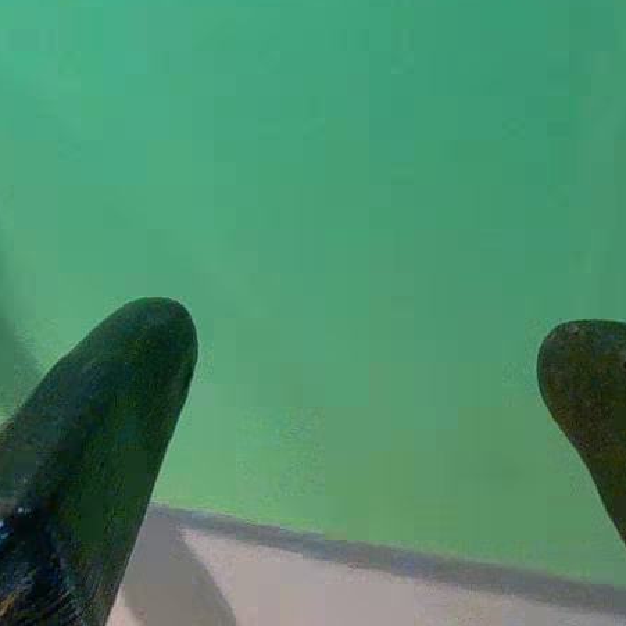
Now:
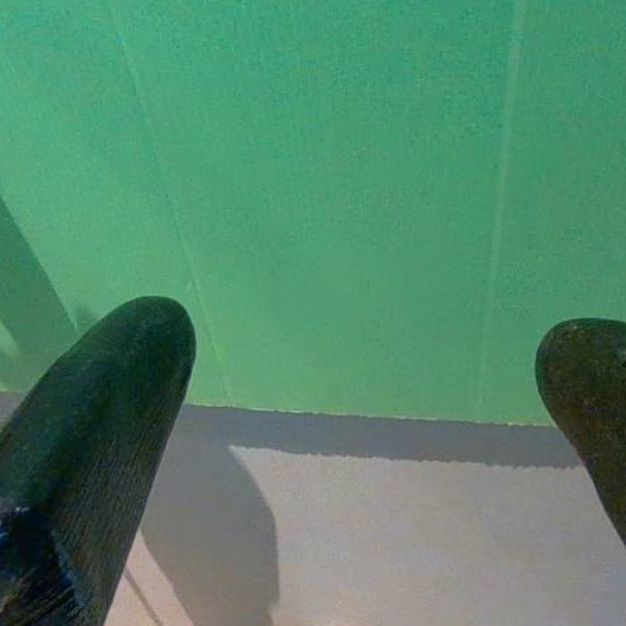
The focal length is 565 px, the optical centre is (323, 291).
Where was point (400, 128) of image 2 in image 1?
[439, 285]
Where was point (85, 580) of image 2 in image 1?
on the gripper
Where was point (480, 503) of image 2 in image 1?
out of view
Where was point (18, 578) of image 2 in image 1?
on the gripper
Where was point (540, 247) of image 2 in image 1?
hidden
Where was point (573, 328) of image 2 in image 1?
on the gripper
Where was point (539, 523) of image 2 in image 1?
out of view
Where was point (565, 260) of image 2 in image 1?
hidden
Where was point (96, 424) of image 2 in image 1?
on the gripper
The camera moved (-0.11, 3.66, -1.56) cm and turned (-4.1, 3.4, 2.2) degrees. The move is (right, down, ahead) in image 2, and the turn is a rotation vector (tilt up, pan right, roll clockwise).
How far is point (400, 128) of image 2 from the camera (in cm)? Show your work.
Match in image 1: (439, 285)
Lens distortion: small
Corrected for the turn = (439, 285) rotated by (4.1, -3.4, -2.2) degrees = (404, 241)
Parallax in y = 241 − 128 = 113 px
Pixels from centre = 241 − 291 = -50 px
Depth = (focal length × move down − pixels from centre × move ahead) / parallax = (565 × 3.66 − (-50) × (-1.56)) / 113 = (2067.9 − 78) / 113 = 1989.9 / 113 = 17.6 cm
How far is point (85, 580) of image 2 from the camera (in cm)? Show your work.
Match in image 1: it moves with the camera, so can't triangulate
Depth by eye ≈ 6.2 cm
